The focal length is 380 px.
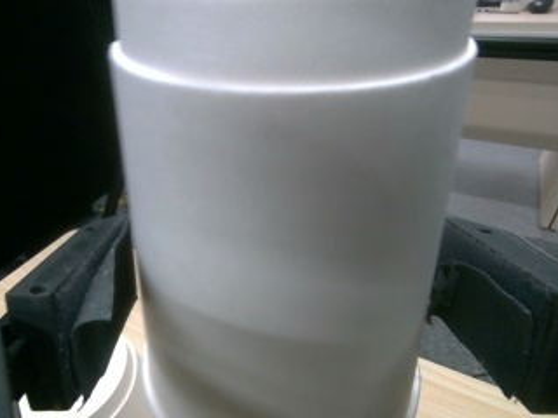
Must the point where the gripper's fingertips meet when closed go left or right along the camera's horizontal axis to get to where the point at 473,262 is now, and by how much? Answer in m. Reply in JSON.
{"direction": "right", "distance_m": 0.042}

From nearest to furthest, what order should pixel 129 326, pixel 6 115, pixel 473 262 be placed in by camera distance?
pixel 473 262
pixel 129 326
pixel 6 115

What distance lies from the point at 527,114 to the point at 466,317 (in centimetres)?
157.4

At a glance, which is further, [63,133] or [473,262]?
[63,133]

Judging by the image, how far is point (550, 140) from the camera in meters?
1.386

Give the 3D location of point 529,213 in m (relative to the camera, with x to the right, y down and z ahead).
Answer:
(1.014, 0.018, 1.634)

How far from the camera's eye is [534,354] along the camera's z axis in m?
0.070

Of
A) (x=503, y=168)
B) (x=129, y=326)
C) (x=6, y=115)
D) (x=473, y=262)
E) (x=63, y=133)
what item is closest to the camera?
(x=473, y=262)

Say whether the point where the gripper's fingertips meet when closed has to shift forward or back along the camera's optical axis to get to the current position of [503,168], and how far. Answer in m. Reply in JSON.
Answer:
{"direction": "forward", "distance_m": 1.779}

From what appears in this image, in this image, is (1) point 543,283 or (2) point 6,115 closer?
(1) point 543,283

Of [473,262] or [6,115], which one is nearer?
[473,262]

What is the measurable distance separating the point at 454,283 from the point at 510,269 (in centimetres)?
1.6

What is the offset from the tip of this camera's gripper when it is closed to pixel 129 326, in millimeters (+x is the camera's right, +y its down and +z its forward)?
(-196, 149, 372)

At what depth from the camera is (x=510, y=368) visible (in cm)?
7.4

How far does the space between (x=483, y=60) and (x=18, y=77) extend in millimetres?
1436

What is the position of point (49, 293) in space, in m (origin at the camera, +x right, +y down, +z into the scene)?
(-0.037, 0.014, 0.058)

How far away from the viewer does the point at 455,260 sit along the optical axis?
8.9 centimetres

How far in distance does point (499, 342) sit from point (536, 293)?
1.4 centimetres

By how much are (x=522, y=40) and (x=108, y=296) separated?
4.555ft

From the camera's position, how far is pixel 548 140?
1388 mm

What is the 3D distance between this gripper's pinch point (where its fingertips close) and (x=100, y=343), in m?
0.058

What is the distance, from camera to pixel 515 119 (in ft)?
4.651

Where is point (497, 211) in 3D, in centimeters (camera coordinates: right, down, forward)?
(90.1, 1.1, 165.0)

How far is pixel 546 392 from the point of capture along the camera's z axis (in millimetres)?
70

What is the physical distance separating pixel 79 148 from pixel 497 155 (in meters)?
1.923

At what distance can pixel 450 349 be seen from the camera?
107.2 cm

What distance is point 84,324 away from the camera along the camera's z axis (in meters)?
0.063
